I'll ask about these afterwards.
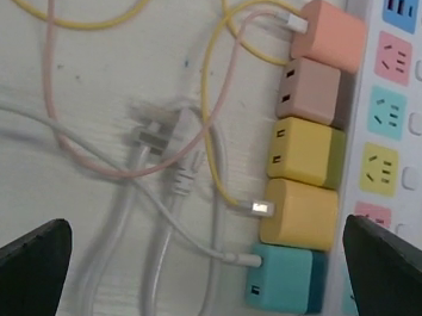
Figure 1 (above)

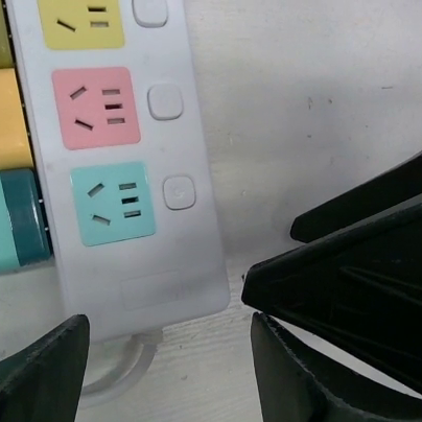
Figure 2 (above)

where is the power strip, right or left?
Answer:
left
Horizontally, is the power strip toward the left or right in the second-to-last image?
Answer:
right
